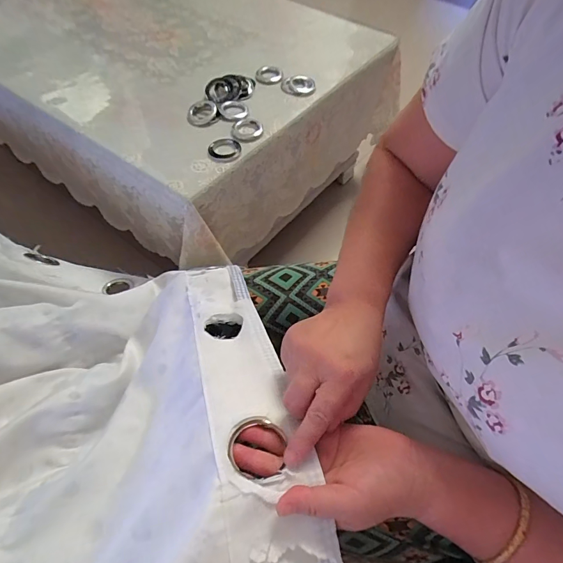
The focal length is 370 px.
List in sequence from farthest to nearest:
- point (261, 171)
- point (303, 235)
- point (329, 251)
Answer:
point (329, 251), point (303, 235), point (261, 171)

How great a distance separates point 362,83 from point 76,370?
89.4 centimetres

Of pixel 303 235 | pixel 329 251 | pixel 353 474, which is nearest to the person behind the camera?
pixel 353 474

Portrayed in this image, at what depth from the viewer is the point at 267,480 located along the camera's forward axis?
268 mm

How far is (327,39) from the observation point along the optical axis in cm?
99.9

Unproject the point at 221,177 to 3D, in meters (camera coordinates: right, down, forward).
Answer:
(-0.112, -0.195, 0.704)

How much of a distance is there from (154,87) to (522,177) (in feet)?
3.056

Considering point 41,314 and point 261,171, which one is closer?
point 41,314

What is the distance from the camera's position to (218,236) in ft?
2.644

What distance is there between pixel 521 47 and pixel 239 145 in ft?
1.910

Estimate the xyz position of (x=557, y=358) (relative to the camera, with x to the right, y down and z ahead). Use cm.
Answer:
(14.9, 4.2, 19.2)

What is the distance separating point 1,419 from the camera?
45.5 cm

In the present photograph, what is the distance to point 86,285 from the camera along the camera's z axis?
0.766 metres

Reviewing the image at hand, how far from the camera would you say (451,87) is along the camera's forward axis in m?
0.274

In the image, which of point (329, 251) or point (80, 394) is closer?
point (80, 394)

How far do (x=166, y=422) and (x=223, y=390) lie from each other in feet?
0.298

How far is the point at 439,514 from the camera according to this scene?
0.252 meters

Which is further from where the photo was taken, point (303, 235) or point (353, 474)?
point (303, 235)

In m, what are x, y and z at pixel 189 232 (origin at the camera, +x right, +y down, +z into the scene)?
(-0.174, -0.093, 0.711)

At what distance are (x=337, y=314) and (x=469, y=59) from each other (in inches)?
8.34

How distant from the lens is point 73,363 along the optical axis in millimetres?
531

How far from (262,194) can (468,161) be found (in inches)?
24.86

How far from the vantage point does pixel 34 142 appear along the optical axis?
1.036 meters
